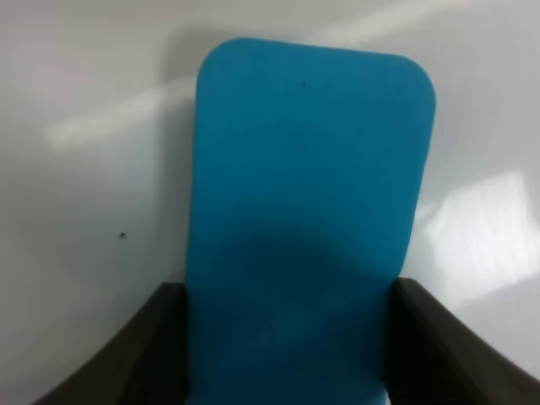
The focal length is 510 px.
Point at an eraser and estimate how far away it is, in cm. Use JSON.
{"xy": [308, 212], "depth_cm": 10.7}
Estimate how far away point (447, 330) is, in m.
0.095
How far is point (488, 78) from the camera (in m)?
0.125
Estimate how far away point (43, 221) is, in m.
0.118
